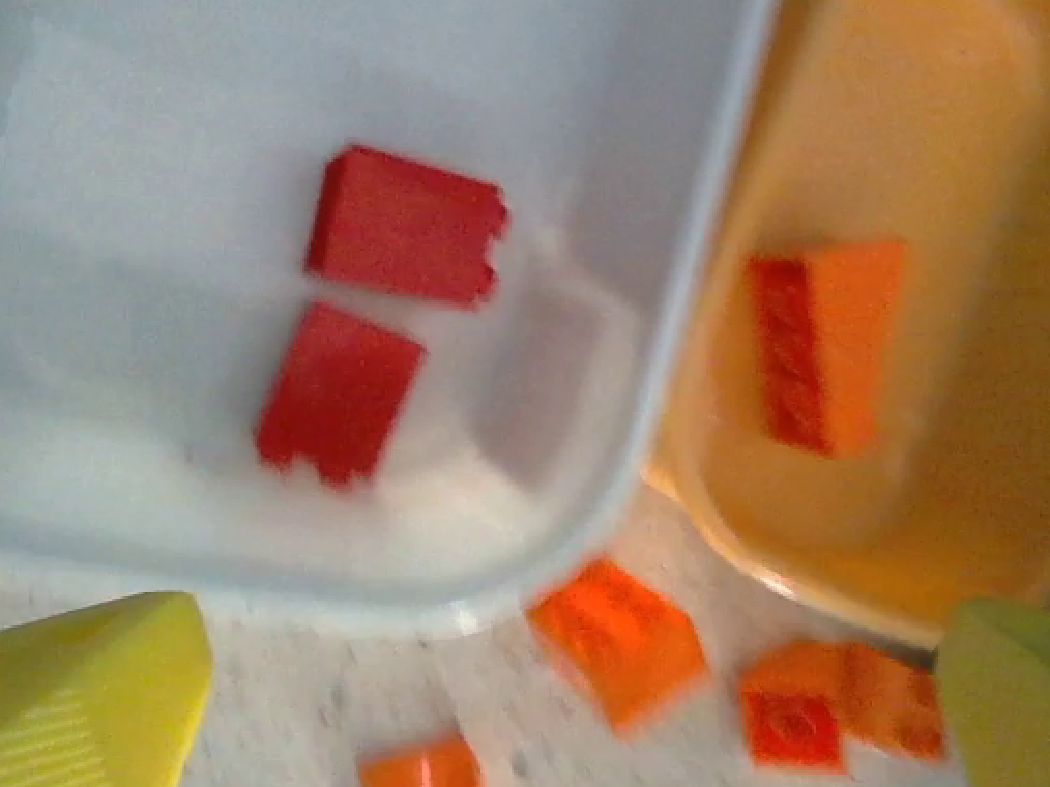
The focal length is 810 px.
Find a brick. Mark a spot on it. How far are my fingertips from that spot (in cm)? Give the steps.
Where the fingertips would meet: pixel (570, 638), depth ≈ 9.3 cm
Brick: pixel (827, 344), depth ≈ 24.1 cm
Ahead = object depth − fingertip depth = 24.1 − 9.3 = 14.8 cm
Right of the fingertips ≈ 7.9 cm
Down from the fingertips ≈ -3.4 cm
Straight-line distance = √(ahead² + right² + down²) = √(14.8² + 7.9² + (-3.4)²) = 17.1 cm
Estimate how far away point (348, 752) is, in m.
0.226
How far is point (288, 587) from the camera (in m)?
0.155
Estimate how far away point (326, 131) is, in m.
0.208
